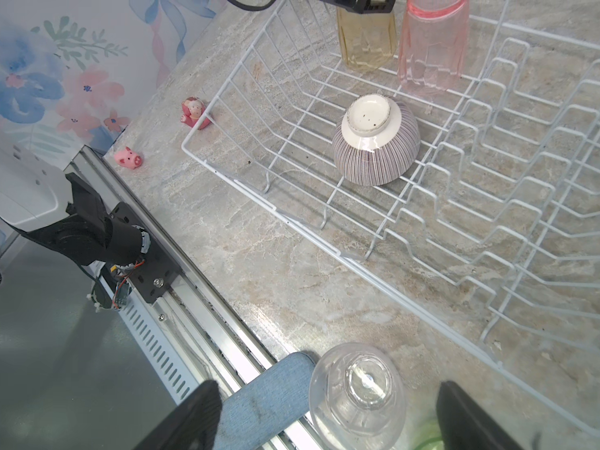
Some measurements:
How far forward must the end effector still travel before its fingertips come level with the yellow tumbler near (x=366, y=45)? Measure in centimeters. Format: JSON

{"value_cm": 38.9}

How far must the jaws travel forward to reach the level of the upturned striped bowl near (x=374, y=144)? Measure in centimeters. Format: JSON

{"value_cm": 25.5}

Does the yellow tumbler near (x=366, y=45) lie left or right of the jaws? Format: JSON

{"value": "right"}

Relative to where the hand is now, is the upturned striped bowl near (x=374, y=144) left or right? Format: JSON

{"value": "right"}

